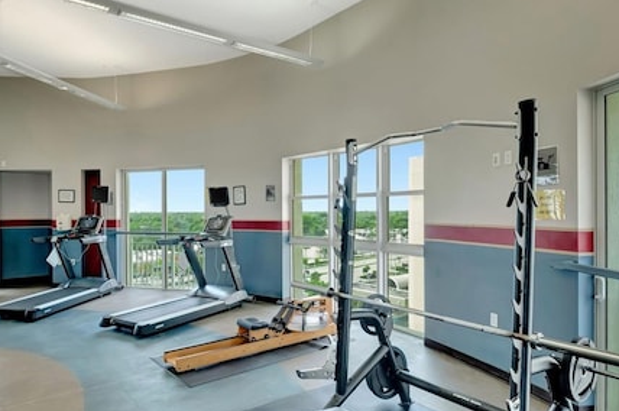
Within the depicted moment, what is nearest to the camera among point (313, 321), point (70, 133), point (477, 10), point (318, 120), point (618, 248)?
point (618, 248)

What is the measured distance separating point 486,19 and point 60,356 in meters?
5.58

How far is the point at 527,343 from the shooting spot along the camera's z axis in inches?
80.4

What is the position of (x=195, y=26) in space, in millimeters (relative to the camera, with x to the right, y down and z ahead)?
(-1292, -2001, 4552)

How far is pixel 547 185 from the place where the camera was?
11.5 feet

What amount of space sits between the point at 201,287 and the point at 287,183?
2246 millimetres

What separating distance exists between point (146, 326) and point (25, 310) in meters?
2.20

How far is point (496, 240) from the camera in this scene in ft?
12.9

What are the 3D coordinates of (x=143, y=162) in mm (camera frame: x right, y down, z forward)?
(-3328, -848, 7940)

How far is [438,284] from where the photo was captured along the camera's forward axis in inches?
182

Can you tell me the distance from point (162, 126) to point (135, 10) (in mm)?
3890

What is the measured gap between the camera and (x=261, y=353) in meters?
4.49

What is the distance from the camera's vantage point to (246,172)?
7.06 m

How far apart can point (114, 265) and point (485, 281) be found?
23.4 ft

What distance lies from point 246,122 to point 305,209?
1.83 meters

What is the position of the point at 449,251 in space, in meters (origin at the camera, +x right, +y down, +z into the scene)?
(1.47, 0.49, 4.50)

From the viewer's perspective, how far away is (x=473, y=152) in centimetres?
418

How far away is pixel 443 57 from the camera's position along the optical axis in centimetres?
443

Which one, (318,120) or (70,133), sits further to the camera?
(70,133)

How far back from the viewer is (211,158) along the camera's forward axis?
7391 millimetres

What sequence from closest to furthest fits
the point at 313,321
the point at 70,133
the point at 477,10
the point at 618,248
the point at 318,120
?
the point at 618,248
the point at 477,10
the point at 313,321
the point at 318,120
the point at 70,133

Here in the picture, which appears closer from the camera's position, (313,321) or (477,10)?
(477,10)

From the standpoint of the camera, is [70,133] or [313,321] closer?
[313,321]
